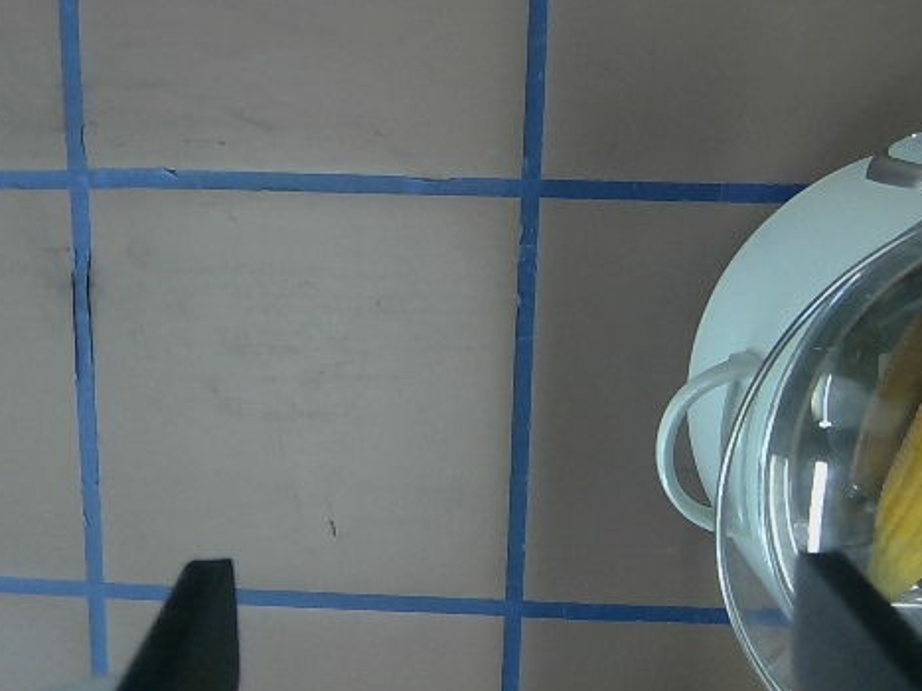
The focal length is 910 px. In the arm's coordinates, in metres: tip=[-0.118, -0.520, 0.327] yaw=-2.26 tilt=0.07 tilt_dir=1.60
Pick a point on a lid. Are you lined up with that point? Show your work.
Lid: at (889, 472)
Going straight down, the gripper lands at: (493, 263)
Gap right in the image ≈ 0.183 m
Gap up in the image ≈ -0.087 m
Image right, in the arm's axes = (cos(yaw), sin(yaw)) = (cos(-2.26), sin(-2.26)) = (-0.636, -0.772)
Image up, in the arm's axes = (-sin(yaw), cos(yaw)) = (0.772, -0.636)
Move = gap right * image right + gap up * image up = 0.183 * (-0.636, -0.772) + (-0.087) * (0.772, -0.636) = (-0.184, -0.086) m
New position = tip + move = (-0.118, -0.520) + (-0.184, -0.086) = (-0.302, -0.606) m
Distance to move = sqrt((-0.184)^2 + (-0.086)^2) = 0.203 m
Lined up (within 0.02 m)? 0.203 >= 0.02, so no
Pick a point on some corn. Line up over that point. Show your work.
Corn: at (915, 362)
Going straight down, the gripper lands at: (493, 263)
Gap right in the image ≈ 0.202 m
Gap up in the image ≈ -0.041 m
Image right, in the arm's axes = (cos(yaw), sin(yaw)) = (cos(-2.26), sin(-2.26)) = (-0.636, -0.772)
Image up, in the arm's axes = (-sin(yaw), cos(yaw)) = (0.772, -0.636)
Move = gap right * image right + gap up * image up = 0.202 * (-0.636, -0.772) + (-0.041) * (0.772, -0.636) = (-0.160, -0.130) m
New position = tip + move = (-0.118, -0.520) + (-0.160, -0.130) = (-0.278, -0.650) m
Distance to move = sqrt((-0.160)^2 + (-0.130)^2) = 0.206 m
Lined up to begin with (within 0.02 m)? 0.206 >= 0.02, so no
